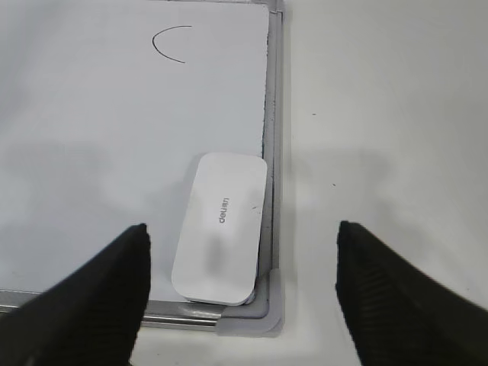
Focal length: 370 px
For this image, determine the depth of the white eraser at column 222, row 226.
Around 30.7 cm.
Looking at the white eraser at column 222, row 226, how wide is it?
Around 6.4 cm.
